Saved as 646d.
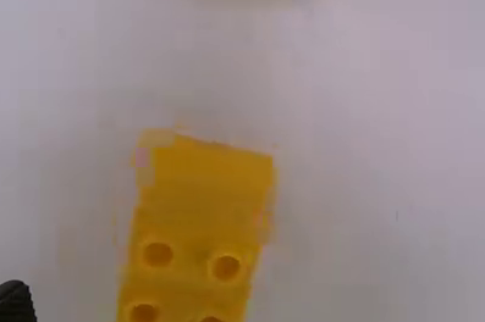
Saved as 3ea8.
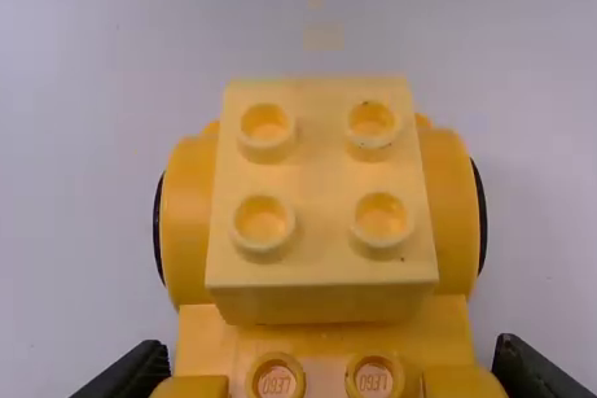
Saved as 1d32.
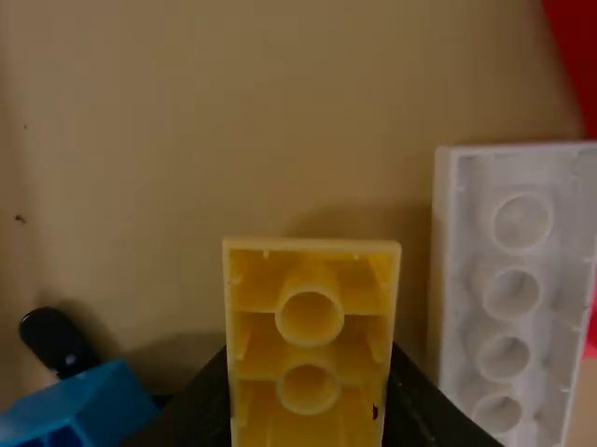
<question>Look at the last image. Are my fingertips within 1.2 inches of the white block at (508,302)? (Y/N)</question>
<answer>N</answer>
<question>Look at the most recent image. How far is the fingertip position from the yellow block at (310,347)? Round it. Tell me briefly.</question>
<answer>1 inch in a straight line.</answer>
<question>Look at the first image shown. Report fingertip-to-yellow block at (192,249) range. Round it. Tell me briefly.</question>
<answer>approx 1 inch</answer>
